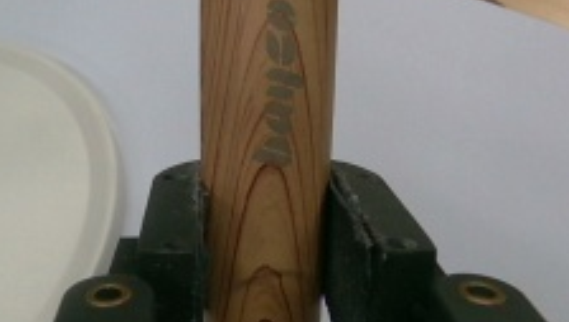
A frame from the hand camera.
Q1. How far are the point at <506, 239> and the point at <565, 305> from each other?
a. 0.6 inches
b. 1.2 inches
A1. b. 1.2 inches

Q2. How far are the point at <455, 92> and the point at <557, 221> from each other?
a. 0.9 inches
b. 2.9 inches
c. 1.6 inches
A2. b. 2.9 inches

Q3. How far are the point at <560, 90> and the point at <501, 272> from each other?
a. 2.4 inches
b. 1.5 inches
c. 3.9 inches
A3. c. 3.9 inches

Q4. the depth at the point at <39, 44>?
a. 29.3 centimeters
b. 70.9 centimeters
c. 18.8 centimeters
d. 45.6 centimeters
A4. a. 29.3 centimeters

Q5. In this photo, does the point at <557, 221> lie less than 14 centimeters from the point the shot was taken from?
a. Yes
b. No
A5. b. No

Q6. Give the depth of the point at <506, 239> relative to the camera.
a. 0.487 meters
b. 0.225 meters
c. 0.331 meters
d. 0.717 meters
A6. b. 0.225 meters

